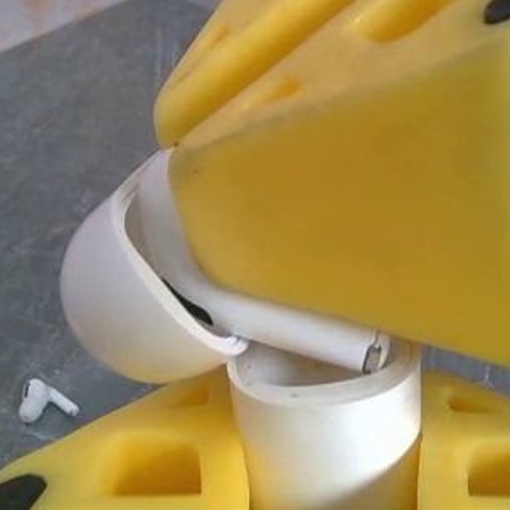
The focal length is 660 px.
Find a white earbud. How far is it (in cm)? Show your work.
Location: (39, 394)
Edges: (22, 400), (69, 400)
Size in the image = 69 - 22 = 47 px
Actual size ≈ 2.5 cm
Depth = focal length * actual size / size in the image = 660 * 2.5 / 47 = 35.1 cm
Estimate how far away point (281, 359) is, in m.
0.07
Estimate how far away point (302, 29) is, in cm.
8.0
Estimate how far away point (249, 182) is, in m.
0.06
